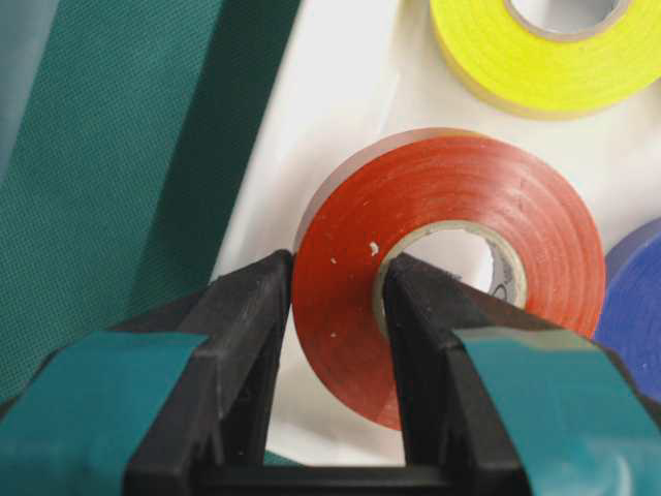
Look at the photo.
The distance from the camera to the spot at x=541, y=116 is 188 millimeters.
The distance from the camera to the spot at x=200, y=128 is 211 millimeters.
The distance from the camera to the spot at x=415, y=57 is 199 millimeters.
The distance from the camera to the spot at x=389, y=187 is 141 millimeters.
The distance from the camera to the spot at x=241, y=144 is 209 millimeters.
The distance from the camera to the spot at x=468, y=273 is 199 millimeters.
